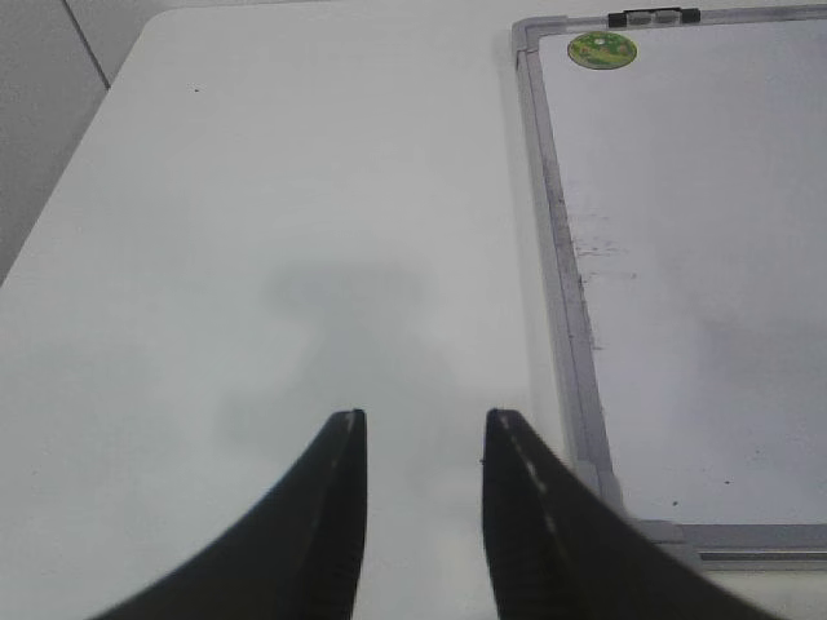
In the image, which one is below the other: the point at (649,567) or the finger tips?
the point at (649,567)
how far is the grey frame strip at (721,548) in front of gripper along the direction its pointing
about 12.7 cm
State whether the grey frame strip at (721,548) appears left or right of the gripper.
right
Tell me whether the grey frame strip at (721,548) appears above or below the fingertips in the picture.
below
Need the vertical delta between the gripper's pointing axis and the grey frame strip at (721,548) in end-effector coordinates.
down: 13.5 cm
